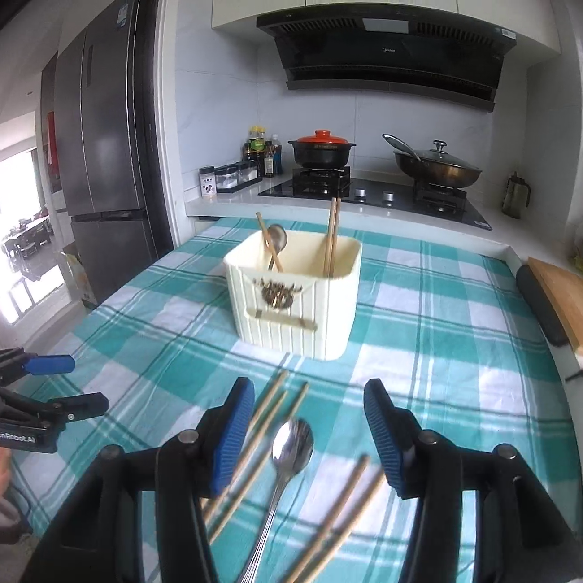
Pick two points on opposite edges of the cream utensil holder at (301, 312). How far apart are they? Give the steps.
Actual size: about 18.1 cm
Edge pixels: (281, 351), (296, 231)
Apparent size = sqrt((296 - 281)^2 + (351 - 231)^2) = 121 px
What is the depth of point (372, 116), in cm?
97.6
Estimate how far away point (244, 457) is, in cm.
25.1
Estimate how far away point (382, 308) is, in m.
0.46
